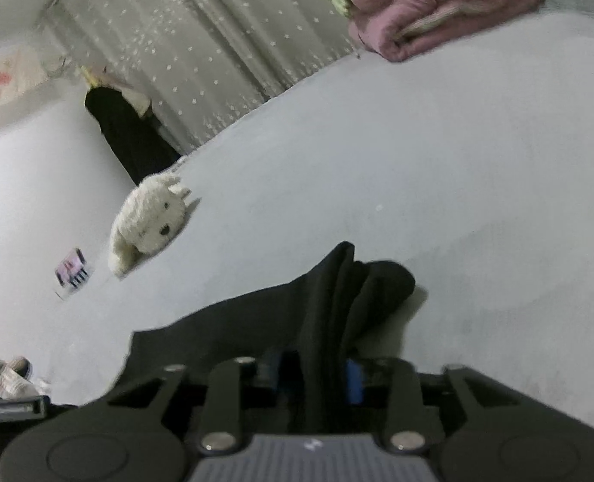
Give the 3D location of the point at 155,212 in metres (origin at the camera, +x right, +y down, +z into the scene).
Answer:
(-0.253, -0.056, 0.532)

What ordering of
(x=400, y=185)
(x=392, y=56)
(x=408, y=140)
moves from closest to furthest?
(x=400, y=185), (x=408, y=140), (x=392, y=56)

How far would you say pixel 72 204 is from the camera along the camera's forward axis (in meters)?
1.837

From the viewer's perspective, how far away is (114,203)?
7.023 feet

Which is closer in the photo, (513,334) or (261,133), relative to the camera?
(513,334)

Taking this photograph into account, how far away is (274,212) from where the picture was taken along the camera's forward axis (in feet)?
1.173

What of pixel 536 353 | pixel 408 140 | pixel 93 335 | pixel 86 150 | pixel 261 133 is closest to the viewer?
pixel 536 353

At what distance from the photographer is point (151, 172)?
2449 mm

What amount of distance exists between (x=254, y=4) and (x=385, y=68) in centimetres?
185.5

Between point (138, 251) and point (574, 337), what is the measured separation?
702 millimetres

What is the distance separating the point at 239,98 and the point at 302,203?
7.422 feet

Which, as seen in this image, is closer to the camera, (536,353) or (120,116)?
(536,353)

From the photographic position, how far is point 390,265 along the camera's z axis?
0.497ft

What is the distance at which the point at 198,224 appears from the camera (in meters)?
0.510

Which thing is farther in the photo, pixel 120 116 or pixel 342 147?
pixel 120 116

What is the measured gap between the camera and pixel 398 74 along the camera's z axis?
521mm

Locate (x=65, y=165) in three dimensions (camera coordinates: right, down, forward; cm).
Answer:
(-172.3, -60.7, 187.0)

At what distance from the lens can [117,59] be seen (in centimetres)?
208.0

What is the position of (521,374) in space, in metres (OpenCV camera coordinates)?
(0.091, 0.052, 0.097)

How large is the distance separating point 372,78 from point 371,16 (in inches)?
8.97

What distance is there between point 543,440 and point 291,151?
0.492 meters

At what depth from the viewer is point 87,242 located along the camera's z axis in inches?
72.35

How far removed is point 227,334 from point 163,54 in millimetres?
2639
